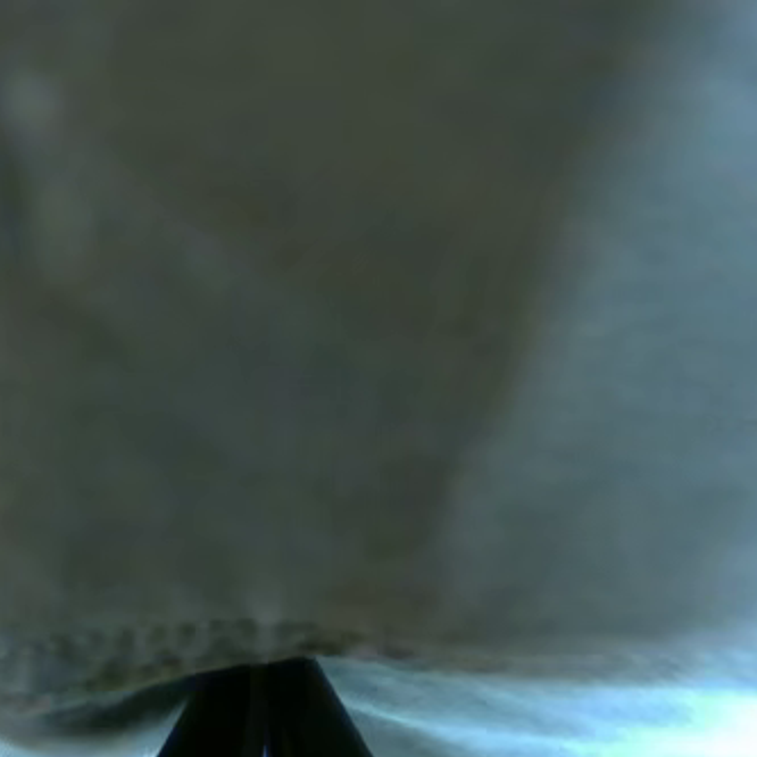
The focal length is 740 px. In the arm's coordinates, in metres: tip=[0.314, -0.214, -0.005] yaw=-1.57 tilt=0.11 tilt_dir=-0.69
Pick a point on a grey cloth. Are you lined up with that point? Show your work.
Grey cloth: pixel (433, 319)
Where the gripper would land: (262, 653)
Error right in the image ≈ 0.018 m
Error up in the image ≈ 0.046 m
Image right, in the arm's axes = (cos(yaw), sin(yaw)) = (cos(-1.57), sin(-1.57)) = (0.001, -1.000)
Image up, in the arm's axes = (-sin(yaw), cos(yaw)) = (1.000, 0.001)
Move = error right * image right + error up * image up = 0.018 * (0.001, -1.000) + 0.046 * (1.000, 0.001) = (0.046, -0.018) m
Target = tip + move = (0.314, -0.214) + (0.046, -0.018) = (0.360, -0.232) m
Distance to move = sqrt(0.046^2 + (-0.018)^2) = 0.049 m
Lined up (within 0.02 m)? 0.049 >= 0.02, so no
